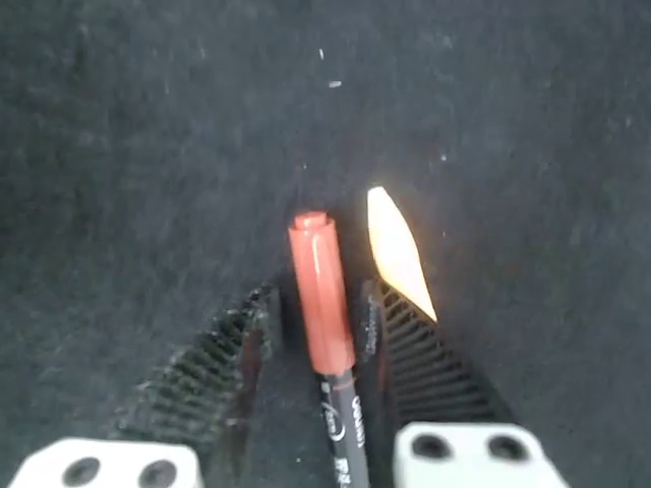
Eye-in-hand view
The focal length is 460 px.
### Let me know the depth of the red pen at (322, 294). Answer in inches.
Approximately 4.4 inches

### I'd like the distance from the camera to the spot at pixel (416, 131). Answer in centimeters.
Approximately 11.6 centimeters

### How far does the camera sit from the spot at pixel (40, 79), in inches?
Approximately 4.1 inches

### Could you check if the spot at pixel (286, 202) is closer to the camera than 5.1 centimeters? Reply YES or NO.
NO

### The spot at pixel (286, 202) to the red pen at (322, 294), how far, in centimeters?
Approximately 2.5 centimeters

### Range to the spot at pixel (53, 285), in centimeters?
Approximately 11.5 centimeters

